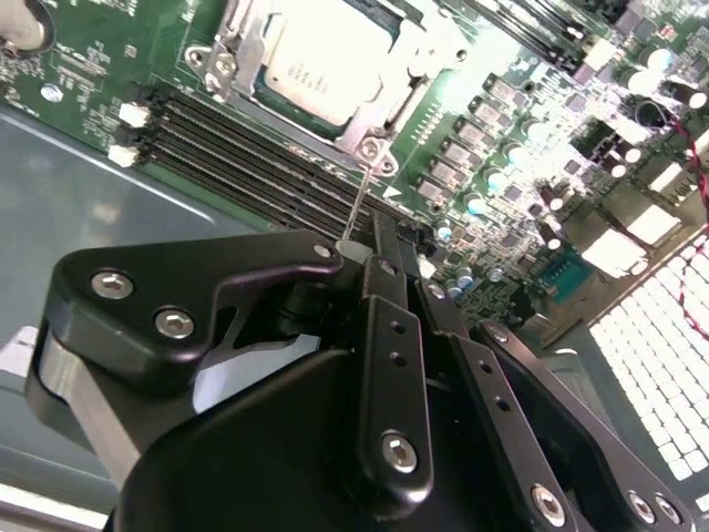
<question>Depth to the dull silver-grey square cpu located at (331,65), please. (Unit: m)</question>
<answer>Depth: 0.175 m.</answer>
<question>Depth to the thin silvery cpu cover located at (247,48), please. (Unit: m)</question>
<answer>Depth: 0.173 m.</answer>
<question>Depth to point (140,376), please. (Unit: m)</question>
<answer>Depth: 0.067 m.</answer>
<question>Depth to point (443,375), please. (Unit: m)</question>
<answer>Depth: 0.098 m.</answer>
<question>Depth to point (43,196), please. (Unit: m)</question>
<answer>Depth: 0.208 m.</answer>
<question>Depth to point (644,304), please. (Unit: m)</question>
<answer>Depth: 0.185 m.</answer>
